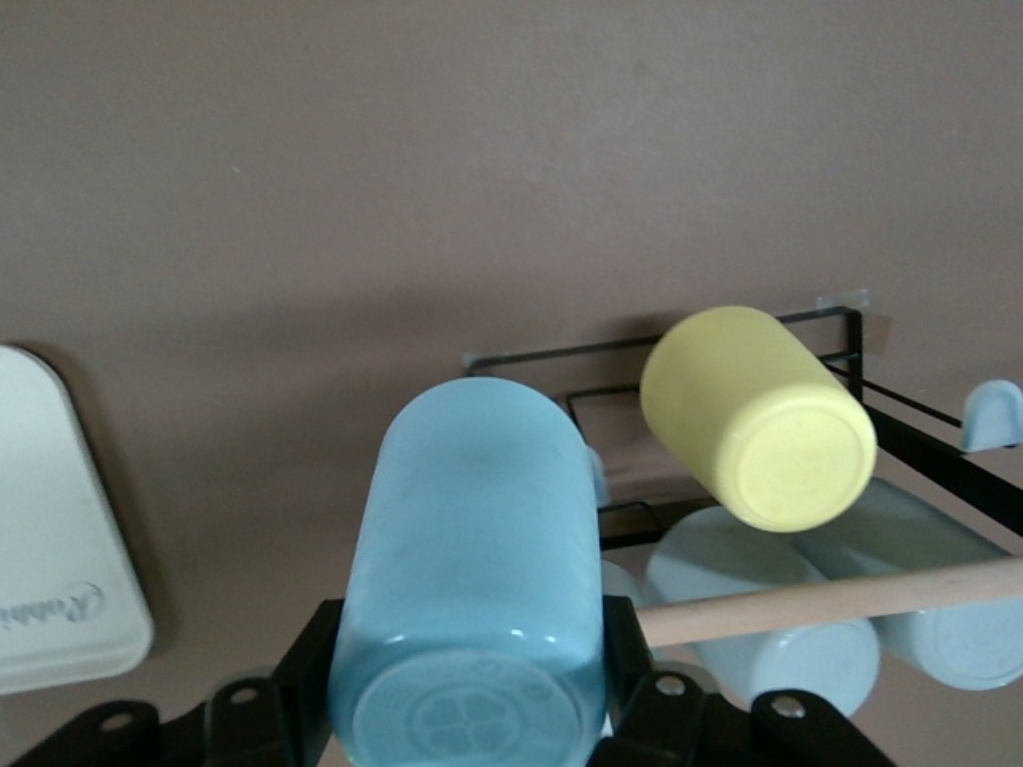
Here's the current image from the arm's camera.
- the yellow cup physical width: 6.1 cm
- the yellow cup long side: 9.9 cm
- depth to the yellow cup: 20.8 cm
